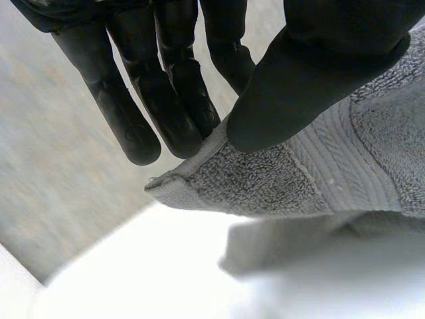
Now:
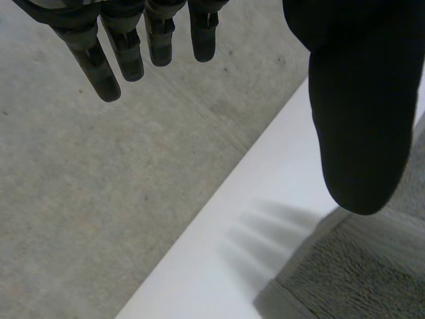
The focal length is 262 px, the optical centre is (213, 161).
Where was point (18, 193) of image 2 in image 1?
[56, 141]
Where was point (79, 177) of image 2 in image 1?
[100, 142]
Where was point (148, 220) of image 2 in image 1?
[138, 185]
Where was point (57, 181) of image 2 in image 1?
[85, 140]
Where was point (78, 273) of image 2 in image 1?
[81, 207]
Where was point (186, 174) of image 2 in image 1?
[173, 161]
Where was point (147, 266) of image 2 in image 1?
[128, 215]
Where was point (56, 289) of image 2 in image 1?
[63, 213]
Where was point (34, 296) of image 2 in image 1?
[48, 213]
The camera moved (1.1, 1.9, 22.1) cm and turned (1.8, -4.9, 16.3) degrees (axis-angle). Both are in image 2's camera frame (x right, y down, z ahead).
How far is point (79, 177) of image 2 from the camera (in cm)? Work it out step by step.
Match in image 1: (100, 142)
Lens distortion: small
Corrected for the turn = (100, 142) rotated by (-1.8, 4.9, -16.3) degrees = (126, 179)
Shift in x = 126 - 79 = 47 px
Pixels from centre = 126 - 213 = -87 px
Depth = (focal length * move right - pixels from centre * move ahead) / shift = (262 * 1.1 - (-87) * 22.1) / 47 = (288.2 - (-1922.7)) / 47 = 2210.9 / 47 = 47.0 cm
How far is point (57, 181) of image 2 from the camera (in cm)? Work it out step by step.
Match in image 1: (85, 140)
Lens distortion: small
Corrected for the turn = (85, 140) rotated by (-1.8, 4.9, -16.3) degrees = (112, 181)
Shift in x = 112 - 57 = 55 px
Pixels from centre = 112 - 213 = -101 px
Depth = (focal length * move right - pixels from centre * move ahead) / shift = (262 * 1.1 - (-101) * 22.1) / 55 = (288.2 - (-2232.1)) / 55 = 2520.3 / 55 = 45.8 cm
